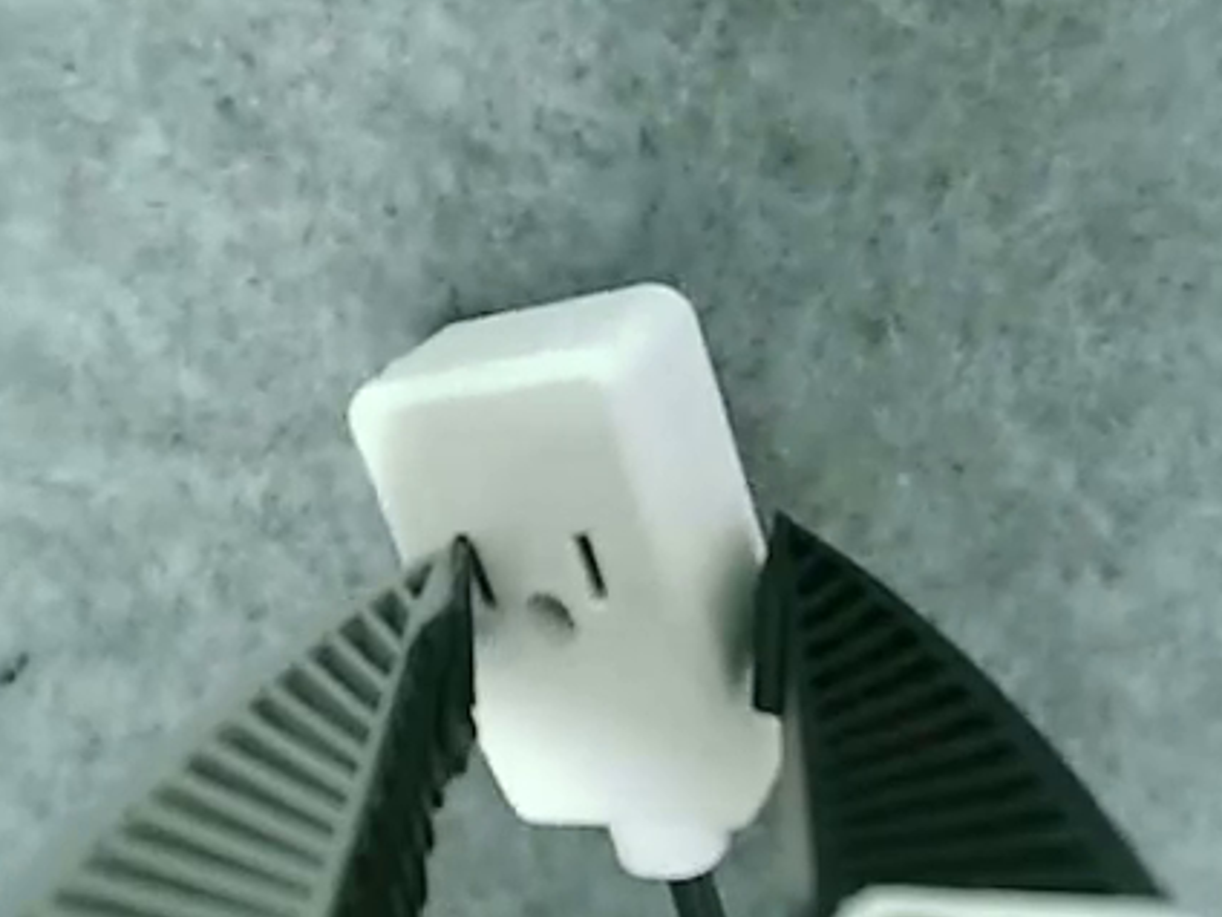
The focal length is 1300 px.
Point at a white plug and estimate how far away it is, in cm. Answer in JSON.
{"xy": [554, 433], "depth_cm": 11.0}
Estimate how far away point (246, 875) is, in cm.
8.1
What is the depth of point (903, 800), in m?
0.086
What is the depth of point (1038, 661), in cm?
15.2
